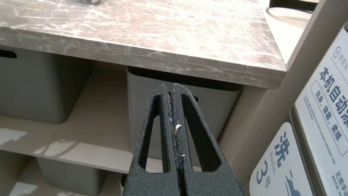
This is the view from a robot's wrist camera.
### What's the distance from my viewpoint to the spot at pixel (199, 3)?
Roughly 57.5 centimeters

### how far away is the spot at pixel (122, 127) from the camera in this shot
Roughly 82.6 centimeters

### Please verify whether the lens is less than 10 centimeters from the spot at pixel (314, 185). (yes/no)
No

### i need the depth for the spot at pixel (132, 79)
Roughly 56.4 centimeters

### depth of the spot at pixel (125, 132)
Roughly 80.9 centimeters

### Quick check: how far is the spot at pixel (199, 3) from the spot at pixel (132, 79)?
Roughly 22.1 centimeters

